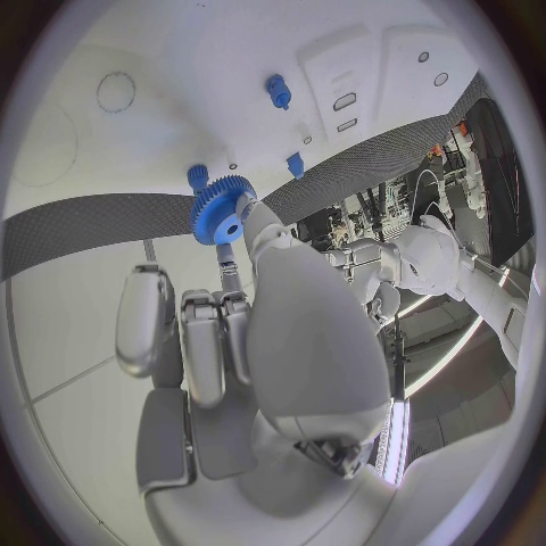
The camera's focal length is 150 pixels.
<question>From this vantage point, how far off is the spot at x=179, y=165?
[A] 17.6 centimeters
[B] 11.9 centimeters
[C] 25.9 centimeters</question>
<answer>B</answer>
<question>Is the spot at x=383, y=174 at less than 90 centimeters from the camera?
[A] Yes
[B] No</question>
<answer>A</answer>
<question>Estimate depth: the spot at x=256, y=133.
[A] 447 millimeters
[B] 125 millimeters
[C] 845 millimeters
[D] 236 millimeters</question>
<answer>B</answer>
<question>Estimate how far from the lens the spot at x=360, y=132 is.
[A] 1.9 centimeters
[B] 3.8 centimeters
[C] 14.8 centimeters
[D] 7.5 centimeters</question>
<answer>C</answer>
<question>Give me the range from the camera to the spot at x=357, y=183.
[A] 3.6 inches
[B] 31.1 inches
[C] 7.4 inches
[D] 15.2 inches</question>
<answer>D</answer>
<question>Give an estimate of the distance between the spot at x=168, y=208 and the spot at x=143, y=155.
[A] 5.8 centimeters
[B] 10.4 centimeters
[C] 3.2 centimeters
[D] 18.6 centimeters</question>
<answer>B</answer>
